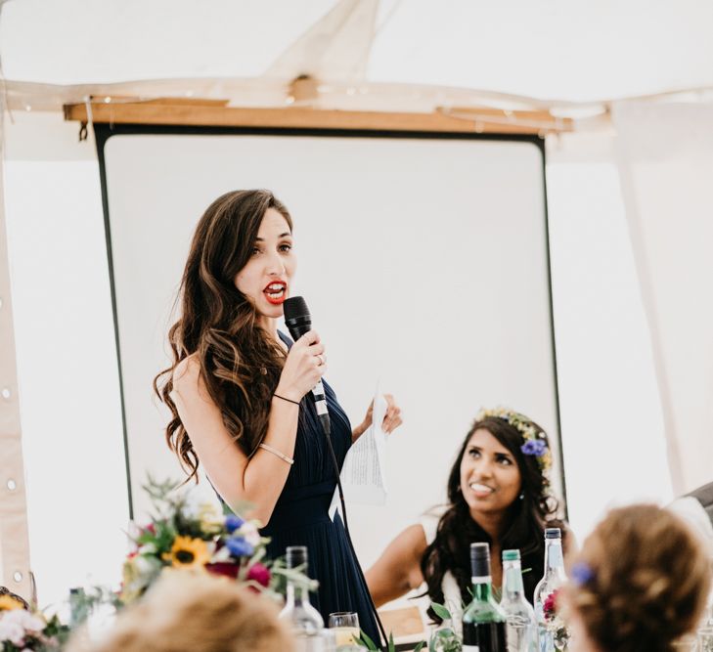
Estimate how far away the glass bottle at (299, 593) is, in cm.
300.8
